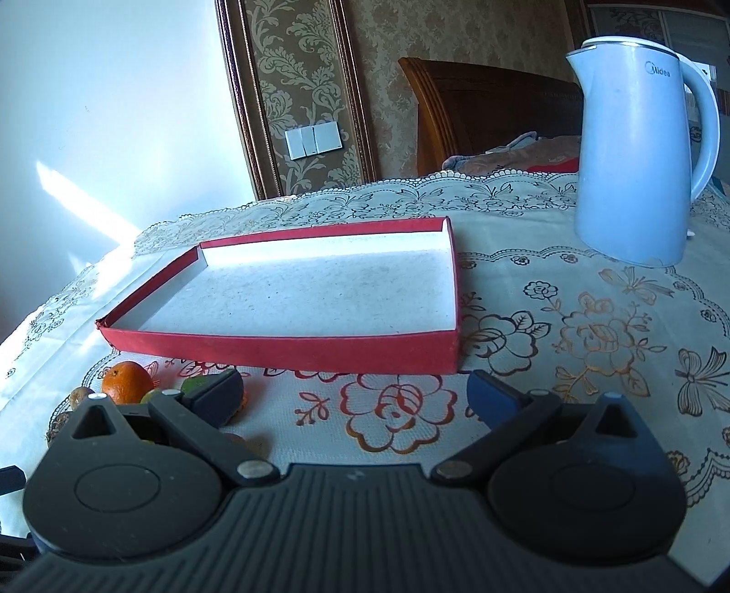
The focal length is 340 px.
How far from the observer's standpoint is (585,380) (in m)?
0.163

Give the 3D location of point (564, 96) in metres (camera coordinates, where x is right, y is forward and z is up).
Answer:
(1.328, 1.594, 1.231)

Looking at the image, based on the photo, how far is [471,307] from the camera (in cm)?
25.0

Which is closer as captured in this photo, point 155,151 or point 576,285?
point 576,285

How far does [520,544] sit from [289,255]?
375 mm

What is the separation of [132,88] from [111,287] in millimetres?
633

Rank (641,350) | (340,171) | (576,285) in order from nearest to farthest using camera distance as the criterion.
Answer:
(641,350) → (576,285) → (340,171)

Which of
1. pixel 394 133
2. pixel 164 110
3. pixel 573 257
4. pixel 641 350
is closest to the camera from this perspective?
pixel 641 350

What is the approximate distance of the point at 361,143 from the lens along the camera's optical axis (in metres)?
1.035

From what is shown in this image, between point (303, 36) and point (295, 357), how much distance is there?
0.998 metres

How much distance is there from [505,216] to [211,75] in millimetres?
854

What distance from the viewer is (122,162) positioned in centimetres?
73.1

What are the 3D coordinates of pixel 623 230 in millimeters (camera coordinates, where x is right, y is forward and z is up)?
(265, 254, 59)

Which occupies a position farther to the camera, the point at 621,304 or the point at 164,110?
the point at 164,110

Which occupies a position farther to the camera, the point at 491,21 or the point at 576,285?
the point at 491,21

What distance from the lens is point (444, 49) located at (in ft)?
3.682

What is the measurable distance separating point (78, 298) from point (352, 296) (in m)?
0.487

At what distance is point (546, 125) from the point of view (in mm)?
1463

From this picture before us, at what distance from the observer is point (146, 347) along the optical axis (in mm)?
253

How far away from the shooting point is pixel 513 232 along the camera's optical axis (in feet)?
1.160

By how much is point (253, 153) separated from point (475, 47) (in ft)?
3.848

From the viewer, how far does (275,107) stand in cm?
84.6

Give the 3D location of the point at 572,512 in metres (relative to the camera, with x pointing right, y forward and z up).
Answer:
(0.036, 0.038, -0.037)
